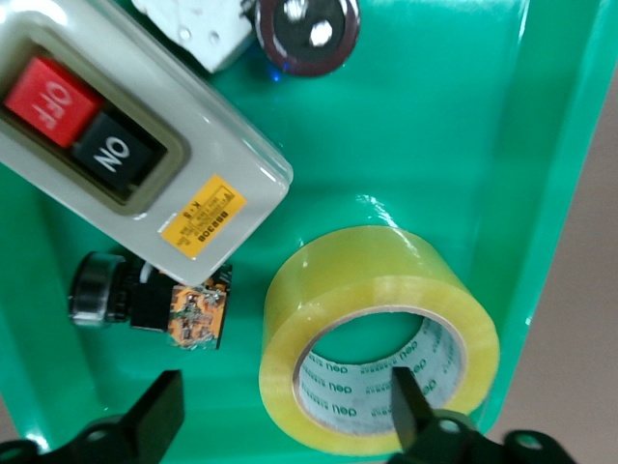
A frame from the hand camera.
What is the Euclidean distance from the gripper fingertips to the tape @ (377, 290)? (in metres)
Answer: 0.056 metres
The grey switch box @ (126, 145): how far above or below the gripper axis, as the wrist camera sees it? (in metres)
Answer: up by 0.094 metres
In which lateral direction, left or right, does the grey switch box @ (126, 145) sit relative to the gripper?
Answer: left
